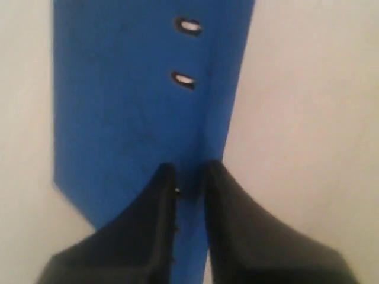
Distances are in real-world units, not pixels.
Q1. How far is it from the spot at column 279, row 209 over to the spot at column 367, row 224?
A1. 1.8 inches.

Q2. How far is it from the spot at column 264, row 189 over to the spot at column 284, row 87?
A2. 2.7 inches.

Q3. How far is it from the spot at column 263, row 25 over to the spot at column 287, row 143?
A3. 3.5 inches.

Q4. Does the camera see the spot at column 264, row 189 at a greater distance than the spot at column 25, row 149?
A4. No.

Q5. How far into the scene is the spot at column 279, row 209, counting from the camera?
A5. 7.2 inches.

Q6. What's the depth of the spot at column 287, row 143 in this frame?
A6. 7.4 inches.

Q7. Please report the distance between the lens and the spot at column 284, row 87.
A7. 7.8 inches.

